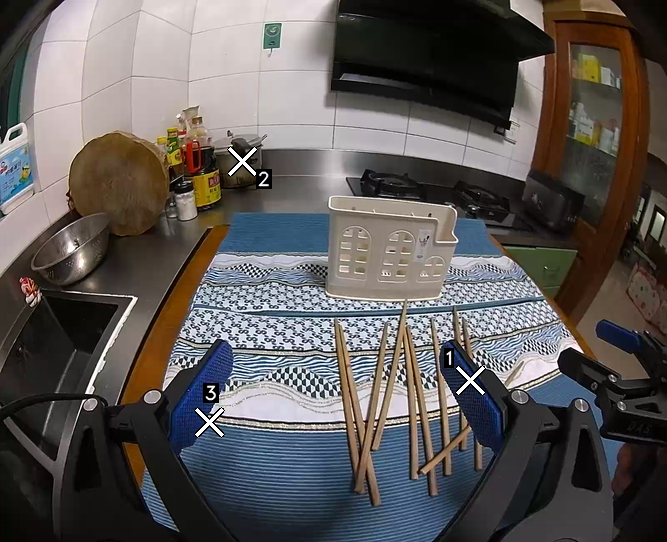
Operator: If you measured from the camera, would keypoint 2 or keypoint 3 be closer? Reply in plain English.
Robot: Going with keypoint 3.
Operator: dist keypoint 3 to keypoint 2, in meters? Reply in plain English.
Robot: Around 0.789 metres, point to point.
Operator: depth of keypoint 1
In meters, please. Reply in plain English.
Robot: I'd say 0.079 metres.
